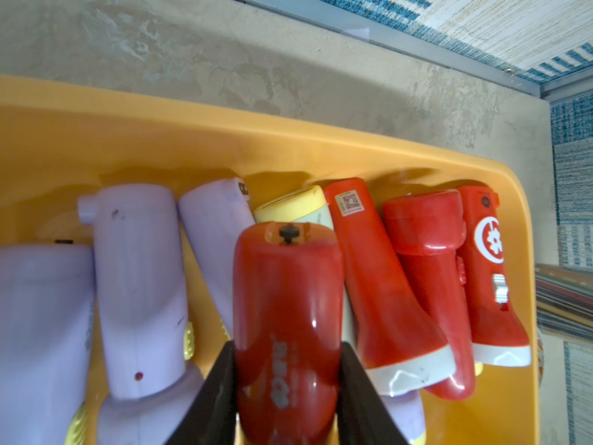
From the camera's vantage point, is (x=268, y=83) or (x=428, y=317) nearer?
(x=428, y=317)

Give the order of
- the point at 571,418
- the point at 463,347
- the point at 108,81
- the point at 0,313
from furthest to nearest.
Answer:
1. the point at 571,418
2. the point at 463,347
3. the point at 108,81
4. the point at 0,313

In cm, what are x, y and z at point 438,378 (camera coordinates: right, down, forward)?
(6.7, 6.9, 12.1)

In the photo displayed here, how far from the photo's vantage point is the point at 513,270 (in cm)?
20.8

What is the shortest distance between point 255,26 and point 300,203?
123 mm

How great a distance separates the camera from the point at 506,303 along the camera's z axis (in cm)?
17.0

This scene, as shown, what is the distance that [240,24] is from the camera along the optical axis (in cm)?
16.3

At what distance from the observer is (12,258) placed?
8.7 cm

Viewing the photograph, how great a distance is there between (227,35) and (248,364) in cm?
17.8

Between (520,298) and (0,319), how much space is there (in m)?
0.309

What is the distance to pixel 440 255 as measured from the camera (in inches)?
5.95

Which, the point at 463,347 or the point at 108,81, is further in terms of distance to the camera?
the point at 463,347

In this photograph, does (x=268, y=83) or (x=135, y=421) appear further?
(x=268, y=83)

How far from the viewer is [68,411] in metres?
0.097

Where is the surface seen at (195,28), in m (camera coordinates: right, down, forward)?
(-0.062, -0.112, 0.150)

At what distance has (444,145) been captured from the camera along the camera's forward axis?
0.865 feet

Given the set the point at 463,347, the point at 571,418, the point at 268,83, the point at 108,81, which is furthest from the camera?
the point at 571,418

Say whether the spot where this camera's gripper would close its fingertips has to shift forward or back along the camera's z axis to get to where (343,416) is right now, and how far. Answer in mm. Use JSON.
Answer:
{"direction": "back", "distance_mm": 17}

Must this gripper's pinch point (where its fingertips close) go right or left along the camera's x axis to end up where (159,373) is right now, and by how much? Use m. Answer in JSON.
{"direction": "left", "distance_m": 0.055}

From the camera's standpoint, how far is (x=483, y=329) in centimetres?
16.5

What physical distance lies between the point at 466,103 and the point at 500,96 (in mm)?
84

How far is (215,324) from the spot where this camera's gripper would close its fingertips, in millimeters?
67

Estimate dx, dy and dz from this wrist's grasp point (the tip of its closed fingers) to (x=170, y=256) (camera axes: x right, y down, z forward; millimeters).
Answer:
(-54, -34, 12)

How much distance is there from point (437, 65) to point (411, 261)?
0.251 metres

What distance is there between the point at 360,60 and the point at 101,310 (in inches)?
9.43

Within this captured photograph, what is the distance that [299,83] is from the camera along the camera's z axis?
0.183m

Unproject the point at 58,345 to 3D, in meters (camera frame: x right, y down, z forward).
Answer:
(-0.090, 0.043, 0.093)
